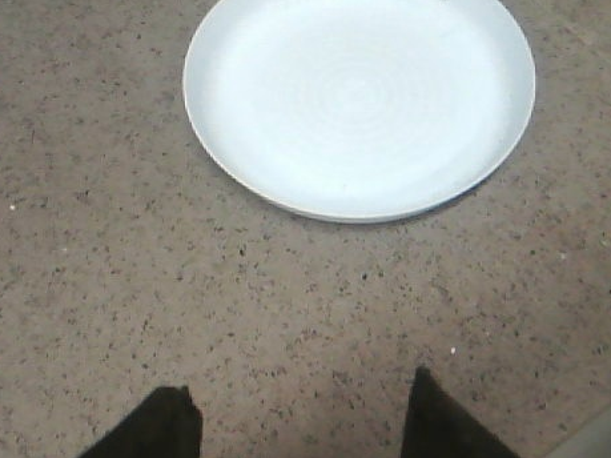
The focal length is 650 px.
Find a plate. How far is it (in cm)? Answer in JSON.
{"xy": [364, 108], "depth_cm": 35.4}
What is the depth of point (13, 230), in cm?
33.3
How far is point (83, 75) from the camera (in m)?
0.377
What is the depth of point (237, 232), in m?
0.328
